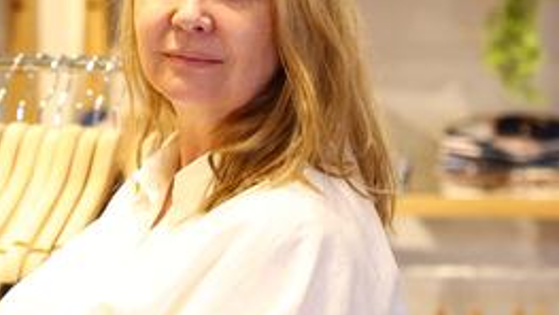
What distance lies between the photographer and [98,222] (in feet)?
7.19

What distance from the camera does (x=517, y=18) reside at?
3811 mm

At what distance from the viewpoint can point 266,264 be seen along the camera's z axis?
180 centimetres

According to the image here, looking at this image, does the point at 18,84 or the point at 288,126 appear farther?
the point at 18,84

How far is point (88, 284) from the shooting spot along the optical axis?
200cm

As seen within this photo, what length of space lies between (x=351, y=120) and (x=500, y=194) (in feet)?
6.46

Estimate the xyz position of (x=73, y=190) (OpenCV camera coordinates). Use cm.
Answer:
(-29, 5, 261)

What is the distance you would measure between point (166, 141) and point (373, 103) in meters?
0.30

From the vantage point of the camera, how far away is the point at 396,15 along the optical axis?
4.24 meters

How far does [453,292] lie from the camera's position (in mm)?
4284

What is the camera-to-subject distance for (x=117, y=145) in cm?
262

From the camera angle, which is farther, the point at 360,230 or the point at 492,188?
the point at 492,188

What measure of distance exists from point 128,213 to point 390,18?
2164 mm

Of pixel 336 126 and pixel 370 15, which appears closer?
pixel 336 126

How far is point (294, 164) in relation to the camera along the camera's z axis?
6.15ft

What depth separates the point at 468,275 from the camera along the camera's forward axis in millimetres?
4224

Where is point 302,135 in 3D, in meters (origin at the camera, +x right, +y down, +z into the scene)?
(0.02, -0.02, 1.91)

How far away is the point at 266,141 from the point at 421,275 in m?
2.36

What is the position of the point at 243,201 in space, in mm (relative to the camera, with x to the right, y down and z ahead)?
(-36, 43, 1850)

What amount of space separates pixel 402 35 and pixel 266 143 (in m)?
2.32

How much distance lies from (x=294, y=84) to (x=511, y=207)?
6.54 ft
